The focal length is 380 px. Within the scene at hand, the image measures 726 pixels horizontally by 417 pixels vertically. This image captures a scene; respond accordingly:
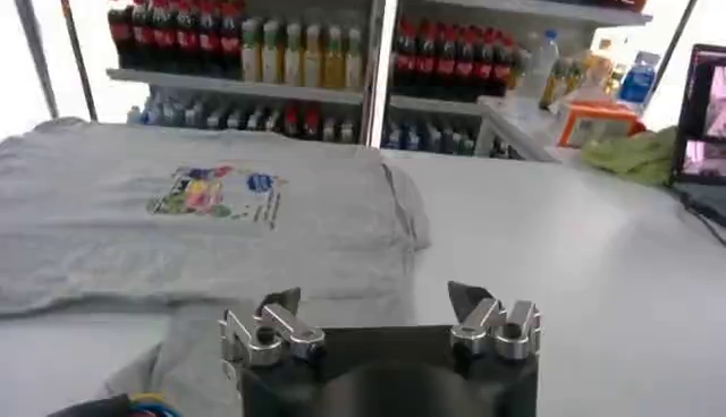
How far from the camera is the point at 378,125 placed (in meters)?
1.309

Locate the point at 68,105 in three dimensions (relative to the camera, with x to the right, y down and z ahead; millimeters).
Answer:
(-1576, -577, 1957)

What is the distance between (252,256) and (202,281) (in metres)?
0.055

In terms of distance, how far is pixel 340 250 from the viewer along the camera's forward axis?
1.304 feet

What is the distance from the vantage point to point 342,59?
130.5 centimetres

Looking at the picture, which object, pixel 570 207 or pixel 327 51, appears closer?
pixel 570 207

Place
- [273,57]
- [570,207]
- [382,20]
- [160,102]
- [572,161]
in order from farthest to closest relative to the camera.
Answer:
[160,102] > [273,57] > [382,20] > [572,161] > [570,207]

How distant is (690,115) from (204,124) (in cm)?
141.5

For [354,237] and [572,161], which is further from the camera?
[572,161]

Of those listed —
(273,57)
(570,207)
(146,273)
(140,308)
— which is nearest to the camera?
(140,308)

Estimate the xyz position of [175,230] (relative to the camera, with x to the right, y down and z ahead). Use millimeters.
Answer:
(-205, 16, 397)

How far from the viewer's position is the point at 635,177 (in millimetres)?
694

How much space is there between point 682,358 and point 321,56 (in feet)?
4.173

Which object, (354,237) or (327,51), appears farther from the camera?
(327,51)

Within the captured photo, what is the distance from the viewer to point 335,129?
4.807 feet

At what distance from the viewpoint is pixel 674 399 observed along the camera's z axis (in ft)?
0.932

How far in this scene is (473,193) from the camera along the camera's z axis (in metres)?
0.566

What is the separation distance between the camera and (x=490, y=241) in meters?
0.451

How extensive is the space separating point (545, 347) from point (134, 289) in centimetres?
35.0

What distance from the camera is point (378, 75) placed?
4.013 ft

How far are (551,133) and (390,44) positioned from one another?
0.586 m

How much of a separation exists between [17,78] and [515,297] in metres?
2.587

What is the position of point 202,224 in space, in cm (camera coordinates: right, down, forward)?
(-18.1, 1.1, 41.2)
